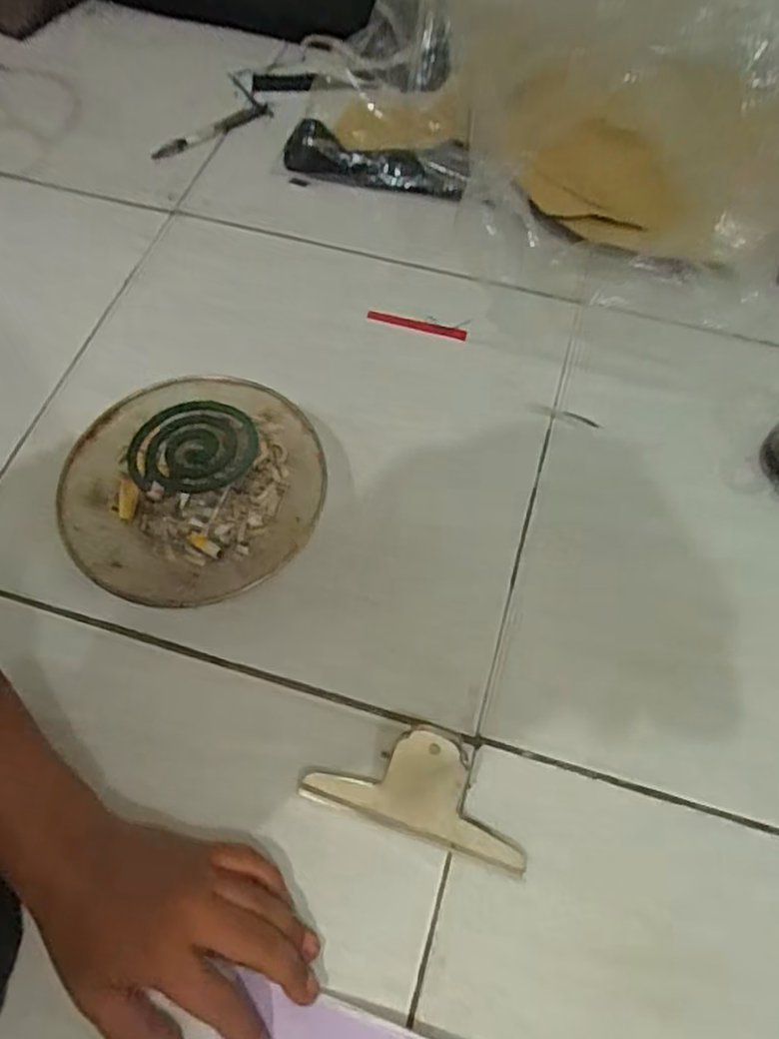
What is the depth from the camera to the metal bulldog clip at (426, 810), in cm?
42.1
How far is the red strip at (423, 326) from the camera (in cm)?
61.6
